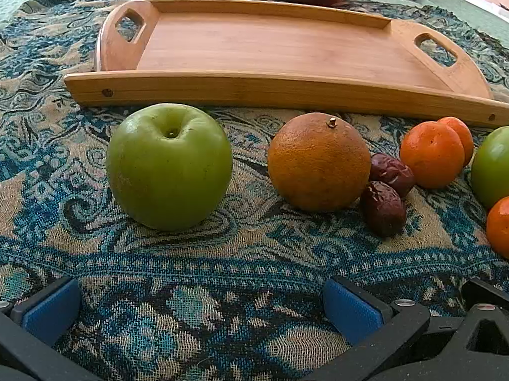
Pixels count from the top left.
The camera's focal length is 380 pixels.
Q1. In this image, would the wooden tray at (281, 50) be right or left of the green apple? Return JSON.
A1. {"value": "right"}

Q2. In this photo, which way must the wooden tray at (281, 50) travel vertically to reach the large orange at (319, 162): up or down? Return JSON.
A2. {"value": "down"}

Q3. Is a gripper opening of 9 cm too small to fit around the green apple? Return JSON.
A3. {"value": false}

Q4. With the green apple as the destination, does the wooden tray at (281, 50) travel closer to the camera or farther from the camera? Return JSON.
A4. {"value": "closer"}

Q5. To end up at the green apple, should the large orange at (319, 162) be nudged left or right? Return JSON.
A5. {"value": "left"}

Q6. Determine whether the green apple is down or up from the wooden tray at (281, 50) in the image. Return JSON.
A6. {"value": "down"}

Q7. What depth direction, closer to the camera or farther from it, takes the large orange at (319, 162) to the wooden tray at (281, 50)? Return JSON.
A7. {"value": "farther"}

